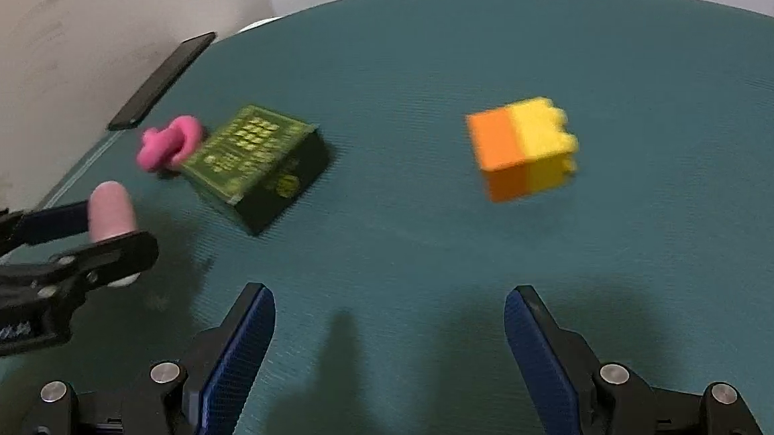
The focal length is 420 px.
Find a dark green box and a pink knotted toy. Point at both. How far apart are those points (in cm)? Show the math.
Dark green box: pixel (264, 157), depth ≈ 21.2 cm
Pink knotted toy: pixel (171, 145), depth ≈ 26.9 cm
Offset in the image plane ≈ 9.2 cm
Depth offset = 26.9 - 21.2 = 5.7 cm
Straight-line distance = √(offset in the image plane² + depth offset²) = √(9.2² + 5.7²) = 10.8 cm
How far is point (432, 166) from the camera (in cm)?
21.5
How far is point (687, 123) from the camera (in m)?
0.174
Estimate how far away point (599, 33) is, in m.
0.223
